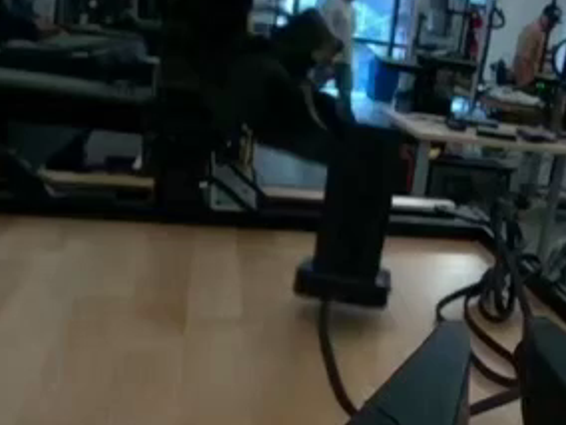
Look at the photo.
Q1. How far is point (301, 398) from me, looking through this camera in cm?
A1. About 43.6 centimetres

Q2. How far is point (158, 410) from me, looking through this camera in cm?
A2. About 41.5 centimetres

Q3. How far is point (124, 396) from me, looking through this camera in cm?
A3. About 42.8 centimetres

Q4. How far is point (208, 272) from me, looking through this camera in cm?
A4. About 62.7 centimetres

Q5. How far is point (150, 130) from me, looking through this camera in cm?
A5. About 73.5 centimetres

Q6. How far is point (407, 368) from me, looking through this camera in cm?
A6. About 8.1 centimetres

